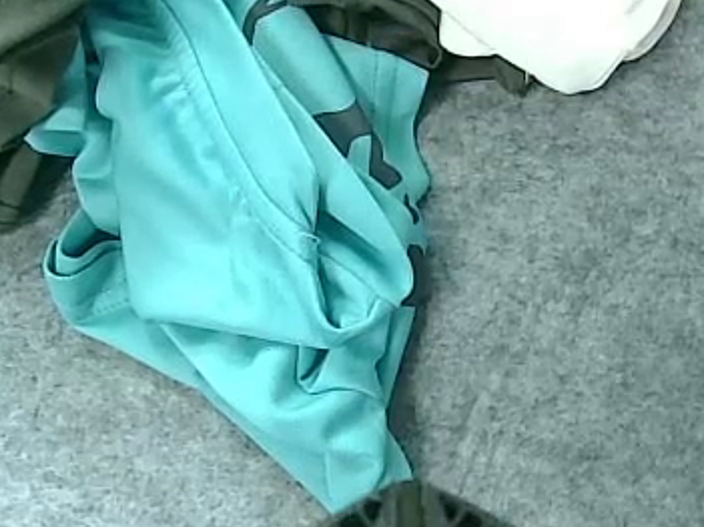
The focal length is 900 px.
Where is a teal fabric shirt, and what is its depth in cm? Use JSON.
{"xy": [245, 233], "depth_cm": 27.7}
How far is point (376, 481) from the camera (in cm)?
27.8
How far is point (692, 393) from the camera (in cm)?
30.1
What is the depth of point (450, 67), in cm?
31.9
